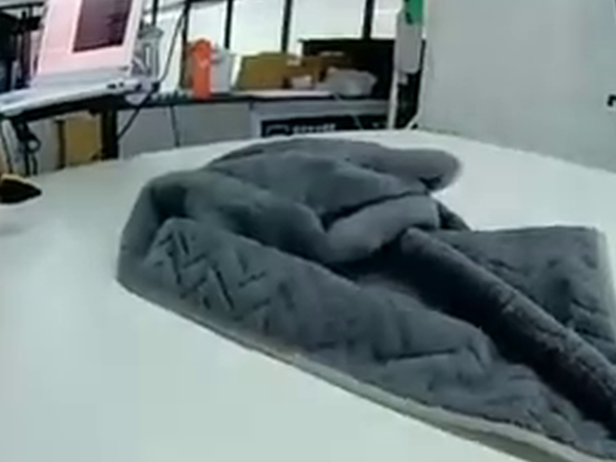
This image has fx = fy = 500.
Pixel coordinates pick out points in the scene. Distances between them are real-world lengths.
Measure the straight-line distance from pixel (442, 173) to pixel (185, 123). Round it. 1.94 m.
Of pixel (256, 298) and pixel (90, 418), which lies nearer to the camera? Pixel (90, 418).
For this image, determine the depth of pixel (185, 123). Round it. 2.17 m.
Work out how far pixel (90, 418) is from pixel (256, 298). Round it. 0.11 m.
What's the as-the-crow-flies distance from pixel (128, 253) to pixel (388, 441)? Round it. 0.23 m.
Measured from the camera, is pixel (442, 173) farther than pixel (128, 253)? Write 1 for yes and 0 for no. 1
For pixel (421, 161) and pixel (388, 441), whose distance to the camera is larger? Pixel (421, 161).
